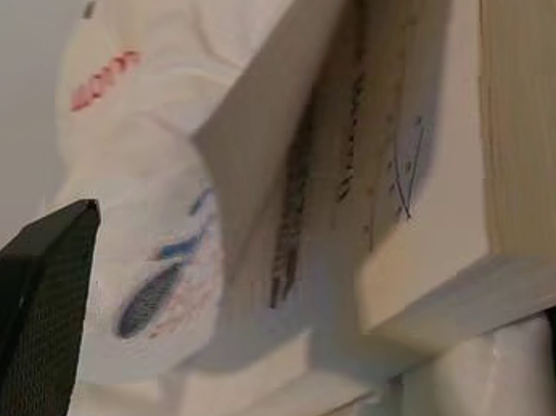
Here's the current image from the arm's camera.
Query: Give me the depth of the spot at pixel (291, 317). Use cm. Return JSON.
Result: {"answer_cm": 13.4}
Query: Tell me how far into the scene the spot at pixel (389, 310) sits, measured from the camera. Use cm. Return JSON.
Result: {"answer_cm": 9.5}
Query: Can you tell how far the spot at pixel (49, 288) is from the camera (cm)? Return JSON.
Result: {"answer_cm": 8.7}
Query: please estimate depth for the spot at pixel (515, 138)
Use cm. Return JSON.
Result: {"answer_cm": 8.4}
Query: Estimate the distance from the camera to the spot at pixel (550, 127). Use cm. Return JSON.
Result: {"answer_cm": 8.7}
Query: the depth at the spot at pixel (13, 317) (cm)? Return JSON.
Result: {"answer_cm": 7.8}
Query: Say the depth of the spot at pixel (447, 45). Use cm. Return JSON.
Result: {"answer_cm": 9.8}
